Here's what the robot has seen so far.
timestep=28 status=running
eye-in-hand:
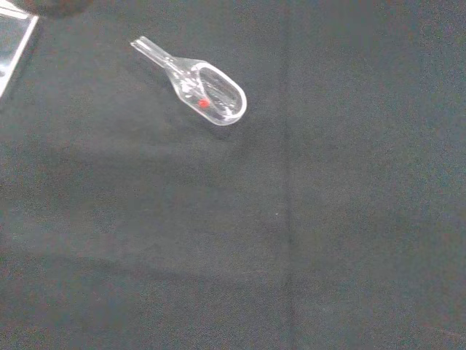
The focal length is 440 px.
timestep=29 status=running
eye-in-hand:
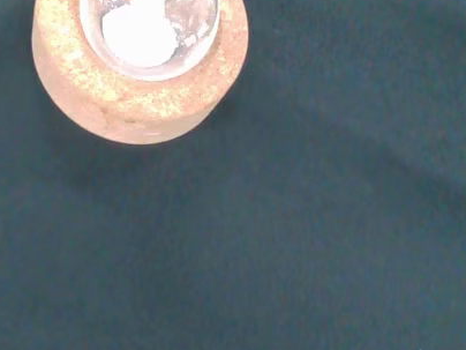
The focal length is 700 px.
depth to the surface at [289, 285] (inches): 11.0
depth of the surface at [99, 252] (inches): 10.1
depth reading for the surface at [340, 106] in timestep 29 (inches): 12.2
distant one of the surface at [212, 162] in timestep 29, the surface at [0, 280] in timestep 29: surface at [212, 162] in timestep 29
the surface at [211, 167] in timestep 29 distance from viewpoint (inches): 11.1
